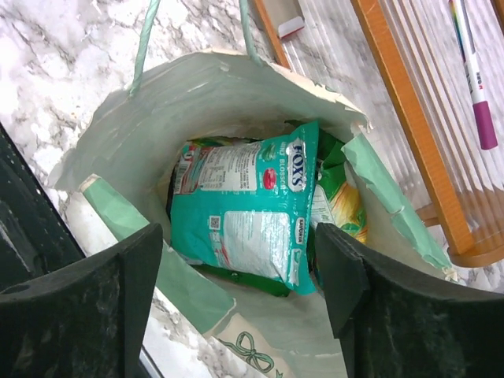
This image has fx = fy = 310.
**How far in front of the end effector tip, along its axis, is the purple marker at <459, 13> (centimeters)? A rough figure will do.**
approximately 20 cm

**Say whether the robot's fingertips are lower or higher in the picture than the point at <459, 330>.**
higher

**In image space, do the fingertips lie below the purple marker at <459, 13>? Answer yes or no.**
yes

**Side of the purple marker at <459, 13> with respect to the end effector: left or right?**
right

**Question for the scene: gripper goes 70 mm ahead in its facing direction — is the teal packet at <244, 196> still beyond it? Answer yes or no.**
yes

